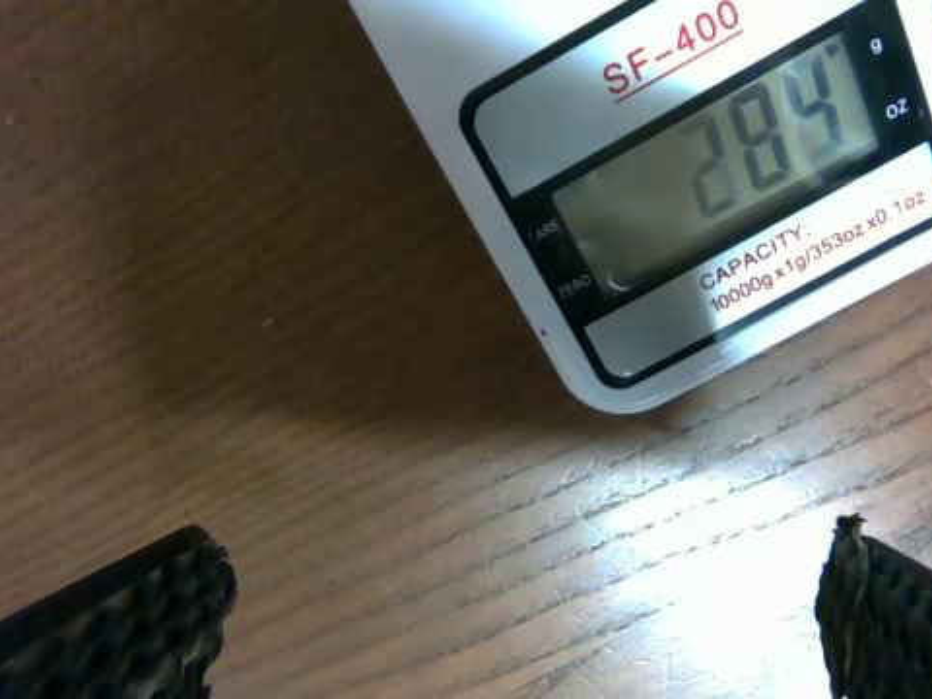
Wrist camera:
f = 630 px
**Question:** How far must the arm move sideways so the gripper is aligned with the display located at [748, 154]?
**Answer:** right by 3.7 centimetres

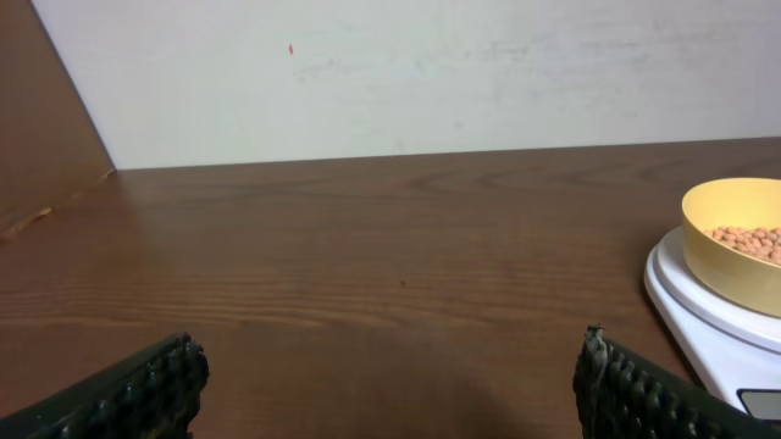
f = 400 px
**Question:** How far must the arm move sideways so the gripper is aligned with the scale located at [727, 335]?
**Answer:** right by 22.2 centimetres

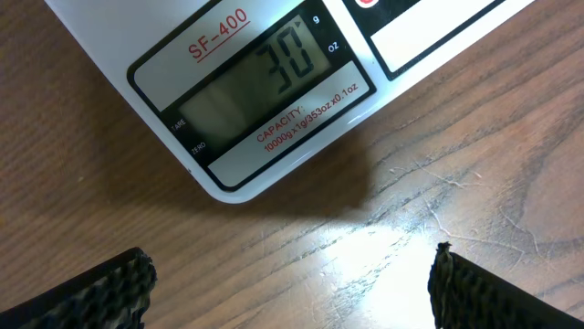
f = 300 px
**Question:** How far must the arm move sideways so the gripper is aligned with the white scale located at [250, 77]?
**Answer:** left by 1.4 centimetres

